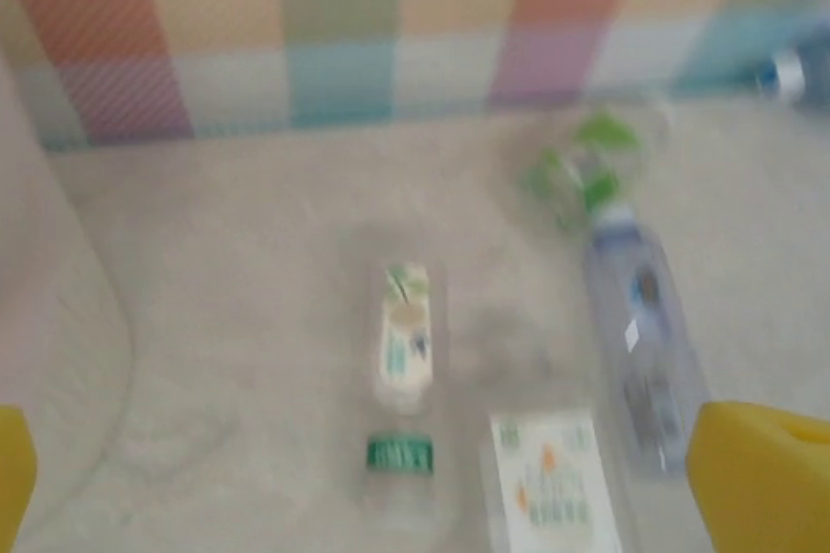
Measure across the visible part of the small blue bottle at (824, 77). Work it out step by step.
Physical size ≈ 6.3 cm
Opposite edges: (824, 34), (824, 109)
Size in the image = 109 - 34 = 75 px
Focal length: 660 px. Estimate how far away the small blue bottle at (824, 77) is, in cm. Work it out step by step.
Depth = focal length × physical size / size in the image = 660 × 6.3 / 75 = 55.4 cm
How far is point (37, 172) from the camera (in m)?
0.267
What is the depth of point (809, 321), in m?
0.473
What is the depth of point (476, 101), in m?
0.587
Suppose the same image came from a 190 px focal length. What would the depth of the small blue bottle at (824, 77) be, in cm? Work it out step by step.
Depth = focal length × physical size / size in the image = 190 × 6.3 / 75 = 16.0 cm
